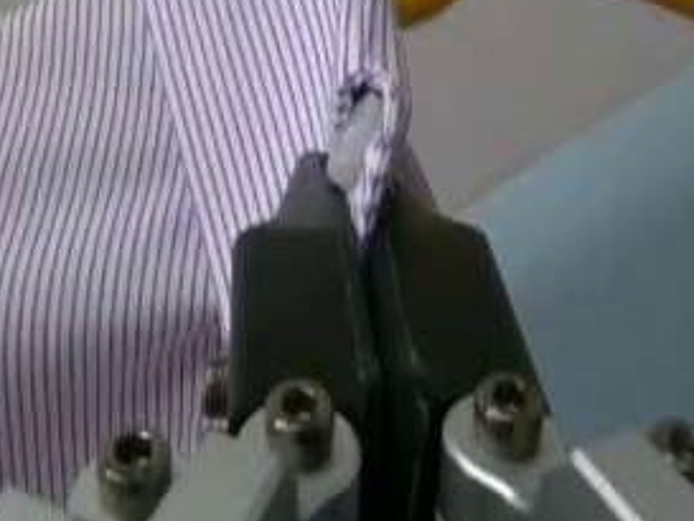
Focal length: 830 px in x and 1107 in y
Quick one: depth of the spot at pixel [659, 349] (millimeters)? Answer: 595 millimeters
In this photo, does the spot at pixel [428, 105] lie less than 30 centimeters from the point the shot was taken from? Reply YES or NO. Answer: NO
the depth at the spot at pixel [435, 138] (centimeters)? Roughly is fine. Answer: 67 centimeters
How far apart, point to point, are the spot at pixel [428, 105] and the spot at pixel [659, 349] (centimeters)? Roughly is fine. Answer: 22 centimeters
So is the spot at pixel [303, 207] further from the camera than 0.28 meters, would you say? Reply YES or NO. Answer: NO
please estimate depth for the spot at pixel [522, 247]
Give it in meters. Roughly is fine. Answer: 0.60 meters
